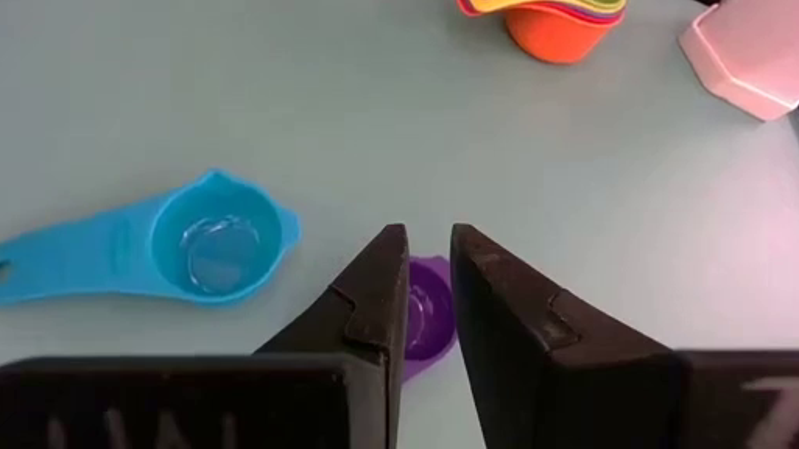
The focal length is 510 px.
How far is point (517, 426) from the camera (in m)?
0.068
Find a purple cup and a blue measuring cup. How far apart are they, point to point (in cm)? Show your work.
Purple cup: pixel (430, 339), depth ≈ 25.4 cm
Blue measuring cup: pixel (192, 245), depth ≈ 24.5 cm
Gap across the image ≈ 12.5 cm
Depth gap = 25.4 - 24.5 = 0.9 cm
Distance = sqrt(gap across the image^2 + depth gap^2) = sqrt(12.5^2 + 0.9^2) = 12.5 cm
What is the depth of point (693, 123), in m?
0.434
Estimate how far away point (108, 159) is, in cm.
26.7
